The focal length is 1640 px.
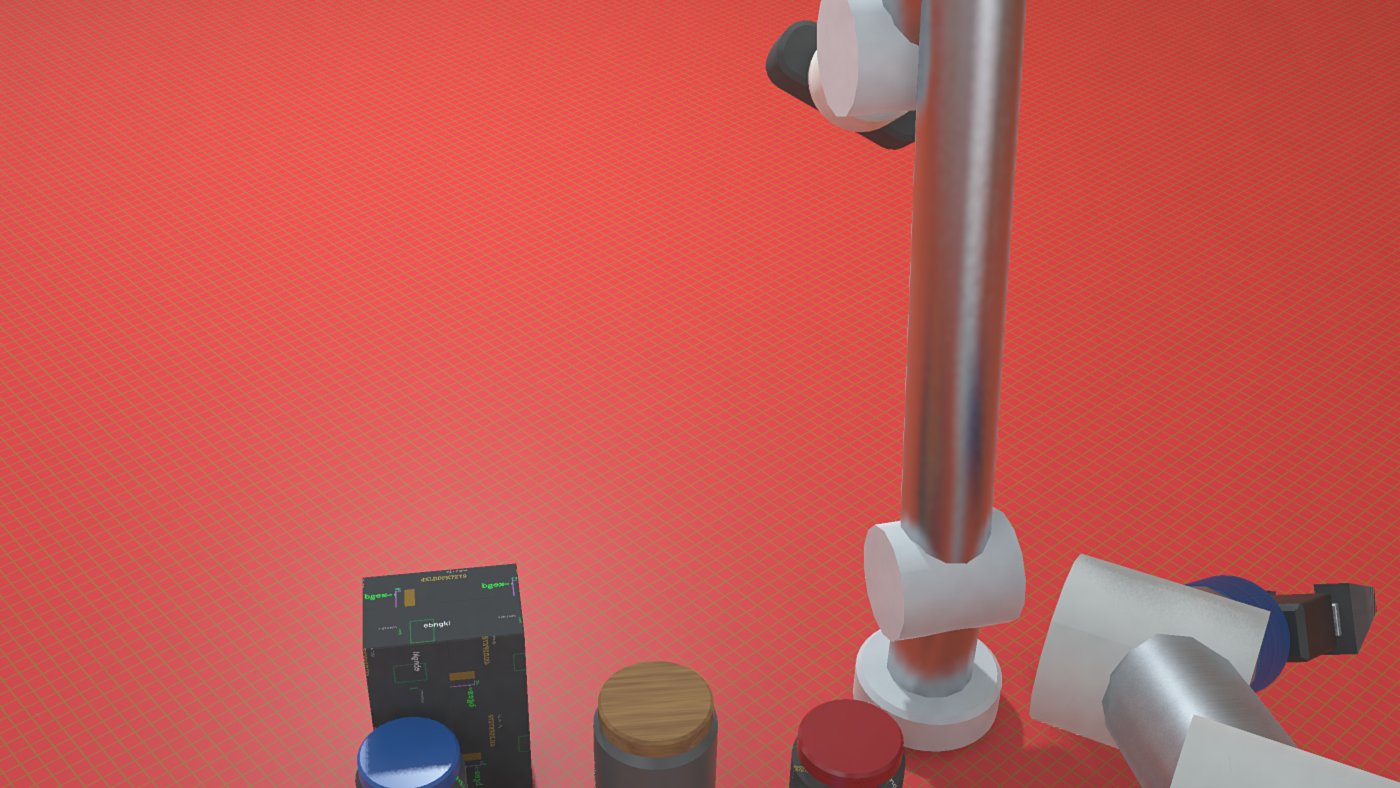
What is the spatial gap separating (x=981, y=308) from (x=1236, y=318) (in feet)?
2.400

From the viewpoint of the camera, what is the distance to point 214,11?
2.232 meters

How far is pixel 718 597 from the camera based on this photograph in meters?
1.296

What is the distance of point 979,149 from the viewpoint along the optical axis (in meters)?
0.972

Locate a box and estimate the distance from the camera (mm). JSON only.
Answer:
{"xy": [453, 663], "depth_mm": 1032}

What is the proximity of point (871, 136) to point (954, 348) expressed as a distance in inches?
8.86

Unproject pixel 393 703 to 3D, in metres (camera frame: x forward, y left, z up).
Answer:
(1.043, 0.195, -0.197)

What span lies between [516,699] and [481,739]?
41mm

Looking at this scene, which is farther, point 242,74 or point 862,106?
point 242,74

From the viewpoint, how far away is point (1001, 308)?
1.032 metres

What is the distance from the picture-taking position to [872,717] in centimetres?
103.3

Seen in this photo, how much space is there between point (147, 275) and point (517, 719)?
819 mm

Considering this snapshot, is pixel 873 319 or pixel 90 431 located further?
pixel 873 319

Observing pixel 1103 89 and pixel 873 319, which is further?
pixel 1103 89

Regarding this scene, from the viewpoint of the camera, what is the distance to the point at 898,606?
3.615 feet

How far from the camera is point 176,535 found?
4.402 ft

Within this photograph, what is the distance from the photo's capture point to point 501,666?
3.412 ft

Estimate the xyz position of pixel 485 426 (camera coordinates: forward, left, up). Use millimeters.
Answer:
(1473, 193, -29)
